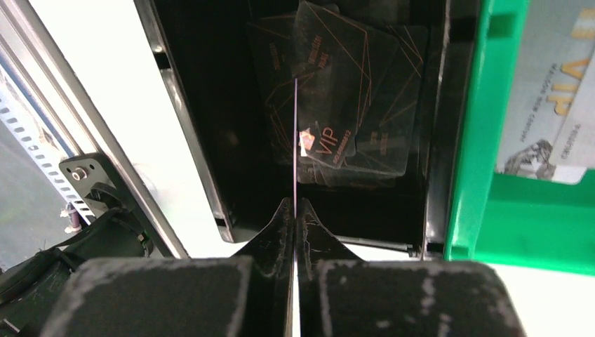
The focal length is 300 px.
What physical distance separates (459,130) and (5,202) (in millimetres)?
562

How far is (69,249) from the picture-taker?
288 millimetres

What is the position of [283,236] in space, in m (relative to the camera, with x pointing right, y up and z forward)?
(-0.005, -0.021, 0.096)

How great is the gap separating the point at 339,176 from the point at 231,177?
7.5 centimetres

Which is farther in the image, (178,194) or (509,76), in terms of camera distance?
(178,194)

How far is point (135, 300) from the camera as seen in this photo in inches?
1.23

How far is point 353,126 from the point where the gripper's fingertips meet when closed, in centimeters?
6.1

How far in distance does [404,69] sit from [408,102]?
18 millimetres

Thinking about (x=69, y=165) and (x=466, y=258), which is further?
(x=69, y=165)

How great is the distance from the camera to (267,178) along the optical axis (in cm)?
20.0

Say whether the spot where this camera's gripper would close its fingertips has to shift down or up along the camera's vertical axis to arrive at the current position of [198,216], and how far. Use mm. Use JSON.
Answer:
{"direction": "down", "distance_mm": 29}

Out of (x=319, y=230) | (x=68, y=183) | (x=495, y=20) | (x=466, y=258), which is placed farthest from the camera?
(x=68, y=183)

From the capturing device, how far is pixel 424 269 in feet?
0.11

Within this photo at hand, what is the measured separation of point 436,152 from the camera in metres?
0.11

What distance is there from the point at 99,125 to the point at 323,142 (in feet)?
0.72

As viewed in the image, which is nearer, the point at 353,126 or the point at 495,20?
the point at 495,20

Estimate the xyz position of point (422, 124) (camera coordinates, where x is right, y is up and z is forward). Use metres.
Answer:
(0.067, 0.025, 0.164)

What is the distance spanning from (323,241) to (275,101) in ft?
0.37

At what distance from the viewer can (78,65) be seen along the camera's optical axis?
24.7 cm

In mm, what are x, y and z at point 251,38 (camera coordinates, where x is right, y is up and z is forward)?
(-26, 71, 164)

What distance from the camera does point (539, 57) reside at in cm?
13.2

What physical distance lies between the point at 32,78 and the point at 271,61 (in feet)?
0.81

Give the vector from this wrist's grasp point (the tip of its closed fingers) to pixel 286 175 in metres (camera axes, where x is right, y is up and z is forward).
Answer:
(-0.007, 0.014, 0.063)

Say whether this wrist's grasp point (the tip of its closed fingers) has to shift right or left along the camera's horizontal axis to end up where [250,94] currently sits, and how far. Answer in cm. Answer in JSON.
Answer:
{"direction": "left", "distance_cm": 2.6}

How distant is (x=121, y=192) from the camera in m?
0.32

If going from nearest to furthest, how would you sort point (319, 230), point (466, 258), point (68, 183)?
point (319, 230), point (466, 258), point (68, 183)

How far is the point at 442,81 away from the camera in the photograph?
0.308ft
